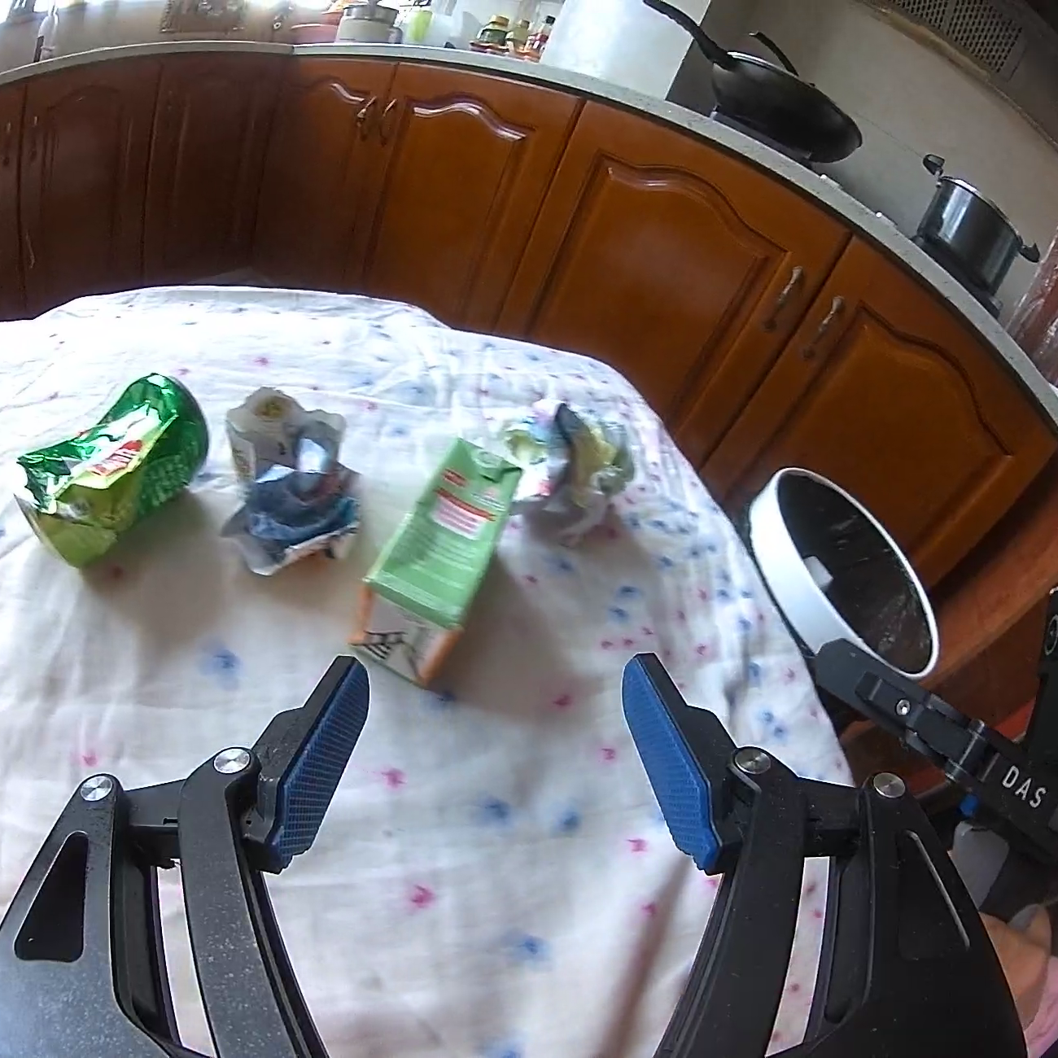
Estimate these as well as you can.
What's the real length of the green milk carton near (422, 582), longest dimension?
=> 90 millimeters
Not the length, the width: how wide is the green milk carton near (422, 582)?
=> 32 millimeters
